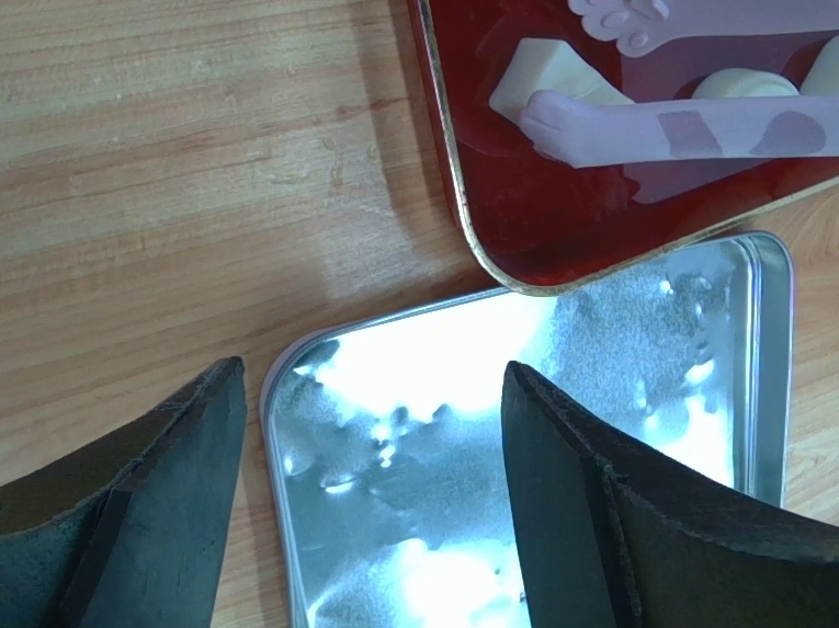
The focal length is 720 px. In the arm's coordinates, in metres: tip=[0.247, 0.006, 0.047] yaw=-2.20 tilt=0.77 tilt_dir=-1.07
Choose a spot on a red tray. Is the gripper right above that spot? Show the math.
Red tray: at (559, 223)
Going straight down, the gripper lands at: (323, 344)
Offset right in the picture ≈ 0.075 m
Offset up in the picture ≈ 0.028 m
Picture right, in the arm's axes = (cos(yaw), sin(yaw)) = (cos(-2.20), sin(-2.20)) = (-0.589, -0.808)
Picture up, in the arm's axes = (-sin(yaw), cos(yaw)) = (0.808, -0.589)
Move = offset right × picture right + offset up × picture up = 0.075 × (-0.589, -0.808) + 0.028 × (0.808, -0.589) = (-0.022, -0.077) m
New position = tip + move = (0.247, 0.006) + (-0.022, -0.077) = (0.225, -0.071) m
Length of the move = √((-0.022)² + (-0.077)²) = 0.080 m
Lined up (within 0.02 m)? 0.080 ≥ 0.02, so no
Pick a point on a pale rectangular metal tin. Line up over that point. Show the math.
Pale rectangular metal tin: at (661, 343)
Going straight down, the gripper lands at: (323, 344)
Offset right in the picture ≈ 0.120 m
Offset up in the picture ≈ -0.014 m
Picture right, in the arm's axes = (cos(yaw), sin(yaw)) = (cos(-2.20), sin(-2.20)) = (-0.589, -0.808)
Picture up, in the arm's axes = (-sin(yaw), cos(yaw)) = (0.808, -0.589)
Move = offset right × picture right + offset up × picture up = 0.120 × (-0.589, -0.808) + (-0.014) × (0.808, -0.589) = (-0.082, -0.089) m
New position = tip + move = (0.247, 0.006) + (-0.082, -0.089) = (0.165, -0.083) m
Length of the move = √((-0.082)² + (-0.089)²) = 0.121 m
Lined up already (within 0.02 m)? 0.121 ≥ 0.02, so no
